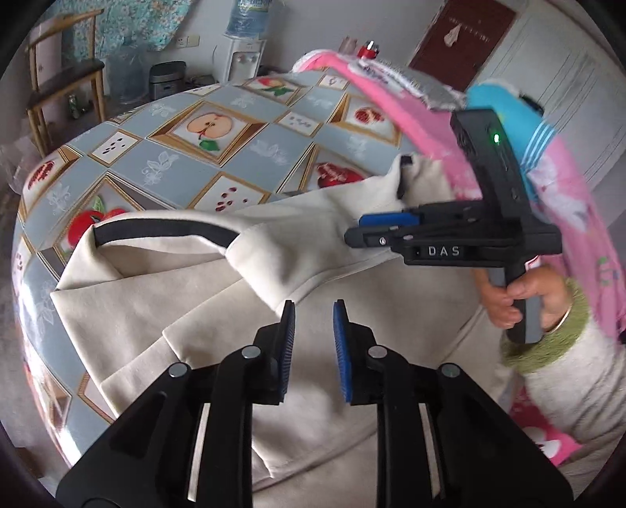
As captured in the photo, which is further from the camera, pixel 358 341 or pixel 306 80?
pixel 306 80

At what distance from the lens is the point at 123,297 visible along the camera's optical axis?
0.141 meters

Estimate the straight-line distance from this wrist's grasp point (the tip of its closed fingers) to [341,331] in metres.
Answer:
0.035

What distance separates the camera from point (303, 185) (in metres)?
0.286

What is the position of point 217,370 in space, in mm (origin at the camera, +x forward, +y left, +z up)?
(73, 35, -43)

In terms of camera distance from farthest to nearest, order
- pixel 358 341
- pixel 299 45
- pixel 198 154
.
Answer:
pixel 299 45, pixel 198 154, pixel 358 341

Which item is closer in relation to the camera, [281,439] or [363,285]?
[281,439]

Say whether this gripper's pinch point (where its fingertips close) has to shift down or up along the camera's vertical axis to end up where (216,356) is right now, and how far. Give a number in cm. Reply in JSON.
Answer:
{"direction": "down", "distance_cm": 4.2}

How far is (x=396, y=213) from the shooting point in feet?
0.734

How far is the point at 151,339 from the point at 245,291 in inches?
3.31

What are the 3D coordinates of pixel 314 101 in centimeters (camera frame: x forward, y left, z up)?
(42.4, 0.1, 30.2)

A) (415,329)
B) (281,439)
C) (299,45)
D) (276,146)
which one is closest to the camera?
(281,439)

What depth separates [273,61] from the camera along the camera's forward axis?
4.862ft

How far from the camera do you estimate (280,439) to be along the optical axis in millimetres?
120

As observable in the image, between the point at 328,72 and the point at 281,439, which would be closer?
the point at 281,439

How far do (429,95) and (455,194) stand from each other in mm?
481

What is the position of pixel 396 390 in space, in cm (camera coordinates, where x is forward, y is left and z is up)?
(6.0, -2.5, -4.2)

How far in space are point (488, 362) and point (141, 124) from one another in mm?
597

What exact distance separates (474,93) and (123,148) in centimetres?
124.3

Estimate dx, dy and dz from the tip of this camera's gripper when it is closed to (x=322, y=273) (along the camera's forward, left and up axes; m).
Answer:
(0.048, -0.006, 0.017)

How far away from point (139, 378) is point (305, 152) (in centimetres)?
32.5

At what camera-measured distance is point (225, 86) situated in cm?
36.7

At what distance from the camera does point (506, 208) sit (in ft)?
0.389

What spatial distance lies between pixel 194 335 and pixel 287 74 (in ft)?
1.930

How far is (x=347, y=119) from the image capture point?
405mm

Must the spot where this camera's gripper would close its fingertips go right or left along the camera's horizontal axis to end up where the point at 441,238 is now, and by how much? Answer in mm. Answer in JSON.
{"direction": "right", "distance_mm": 80}

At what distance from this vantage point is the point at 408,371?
68mm
